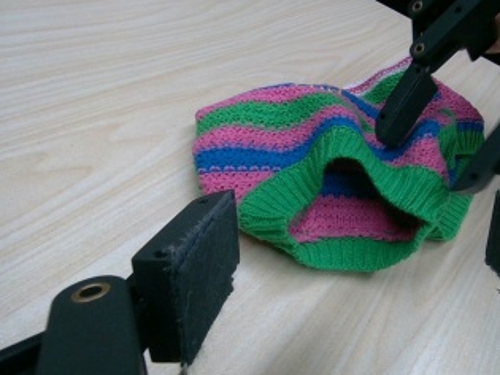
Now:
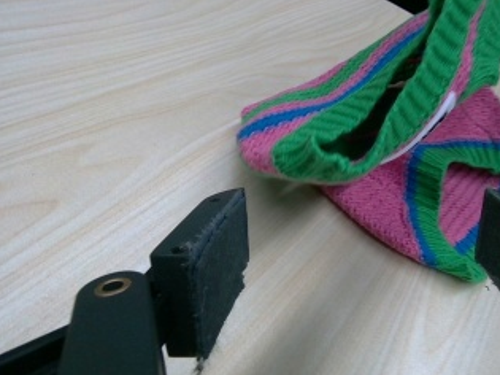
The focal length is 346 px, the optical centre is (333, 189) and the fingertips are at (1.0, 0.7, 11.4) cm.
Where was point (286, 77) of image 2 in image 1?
[292, 72]
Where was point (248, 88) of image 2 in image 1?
[257, 81]
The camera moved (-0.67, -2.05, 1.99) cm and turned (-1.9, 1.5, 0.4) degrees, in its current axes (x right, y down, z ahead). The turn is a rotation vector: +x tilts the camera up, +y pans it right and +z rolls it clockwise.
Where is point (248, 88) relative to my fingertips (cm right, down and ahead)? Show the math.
In image 1: (257, 81)
Lens distortion: small
With the camera's turn undone = (257, 81) rotated by (1.9, -1.5, -0.4) degrees = (246, 68)
Parallax in y = 68 − 88 = -20 px
Pixels from centre = 68 − 189 = -121 px
Depth = (focal length × move down − pixels from centre × move ahead) / parallax = (346 × (-2.05) − (-121) × 1.99) / (-20) = (-709.3 − (-240.79)) / (-20) = -468.51 / (-20) = 23.4 cm
Right of the camera = (x − centre x) × depth / focal length = (248 − 333) × 23.4 / 346 = -5.7 cm
Down from the camera = (y − centre y) × depth / focal length = (88 − 189) × 23.4 / 346 = -6.8 cm
From the fingertips = (right, down, depth) − fingertips = (-5.7, -6.8, 23.4) − (1.0, 0.7, 11.4) = (-6.7, -7.5, 12.0) cm
Would closing now pinch that exact spot? no
